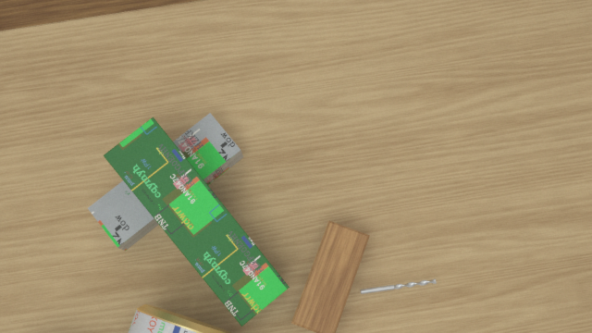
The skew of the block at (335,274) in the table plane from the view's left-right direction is 70°.
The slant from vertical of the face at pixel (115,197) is 90°.
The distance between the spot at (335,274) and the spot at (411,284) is 6 cm.
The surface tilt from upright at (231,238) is 75°.
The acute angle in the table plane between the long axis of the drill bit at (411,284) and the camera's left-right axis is 8°.
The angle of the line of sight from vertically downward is 12°.
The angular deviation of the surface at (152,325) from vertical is 60°.
